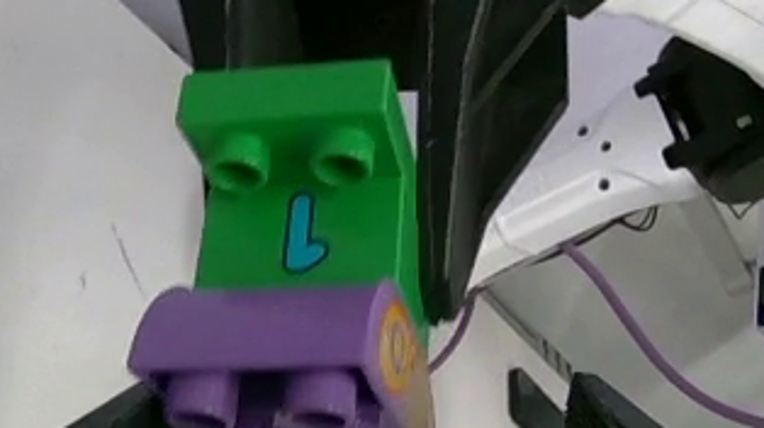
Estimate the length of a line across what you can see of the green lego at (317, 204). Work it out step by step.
True size ≈ 3.1 cm
Opposite edges: (205, 213), (413, 197)
Apparent size = √((413 - 205)² + (213 - 197)²) = 209 px
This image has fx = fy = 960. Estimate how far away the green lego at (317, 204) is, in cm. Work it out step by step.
Distance from the camera = focal length · true size / apparent size = 960 · 3.1 / 209 = 14.2 cm
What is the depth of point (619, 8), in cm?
37.0
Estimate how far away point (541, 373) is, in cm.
117.4
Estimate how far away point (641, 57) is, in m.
0.86
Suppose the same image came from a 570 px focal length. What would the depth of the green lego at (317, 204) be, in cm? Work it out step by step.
Distance from the camera = focal length · true size / apparent size = 570 · 3.1 / 209 = 8.5 cm
